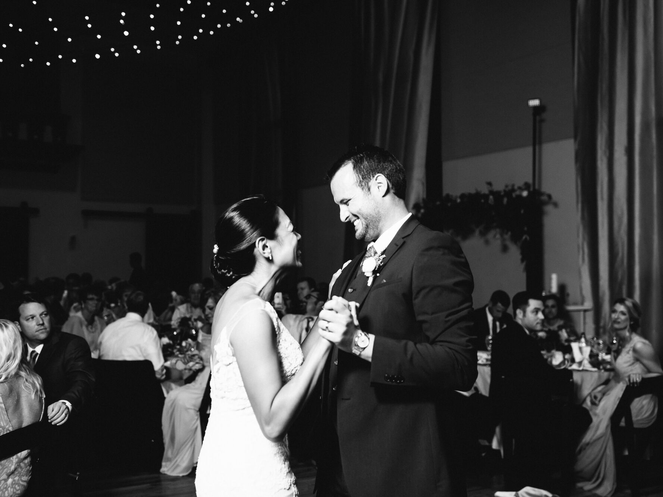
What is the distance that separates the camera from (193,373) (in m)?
5.24

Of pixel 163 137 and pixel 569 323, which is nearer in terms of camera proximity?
pixel 569 323

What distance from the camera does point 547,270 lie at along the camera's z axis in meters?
7.52

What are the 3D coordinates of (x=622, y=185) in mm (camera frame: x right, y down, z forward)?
(2823, -616, 6426)

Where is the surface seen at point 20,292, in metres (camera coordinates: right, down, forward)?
(-3.37, 0.48, 7.19)

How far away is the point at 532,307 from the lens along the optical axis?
4.58 meters

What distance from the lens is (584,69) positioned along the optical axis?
6.76 metres

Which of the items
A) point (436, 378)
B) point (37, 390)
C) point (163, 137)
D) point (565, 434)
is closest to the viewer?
point (436, 378)

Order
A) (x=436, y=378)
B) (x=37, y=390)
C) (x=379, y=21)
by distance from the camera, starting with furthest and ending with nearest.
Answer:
(x=379, y=21) > (x=37, y=390) > (x=436, y=378)

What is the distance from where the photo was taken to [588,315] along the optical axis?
267 inches

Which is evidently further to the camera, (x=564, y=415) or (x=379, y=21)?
(x=379, y=21)

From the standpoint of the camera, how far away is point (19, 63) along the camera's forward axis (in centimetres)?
1131

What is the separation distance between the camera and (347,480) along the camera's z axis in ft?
5.70

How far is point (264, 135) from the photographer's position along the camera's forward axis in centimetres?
1218

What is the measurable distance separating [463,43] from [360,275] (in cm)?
742

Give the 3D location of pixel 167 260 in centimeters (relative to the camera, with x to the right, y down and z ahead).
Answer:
(-338, 25, 1369)

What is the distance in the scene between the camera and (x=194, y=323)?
21.5 ft

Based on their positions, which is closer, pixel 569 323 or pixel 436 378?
pixel 436 378

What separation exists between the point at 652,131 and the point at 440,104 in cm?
326

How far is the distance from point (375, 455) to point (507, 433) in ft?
9.73

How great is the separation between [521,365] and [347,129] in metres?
7.13

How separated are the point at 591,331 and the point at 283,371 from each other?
5.73 meters

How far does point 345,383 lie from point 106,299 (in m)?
5.40
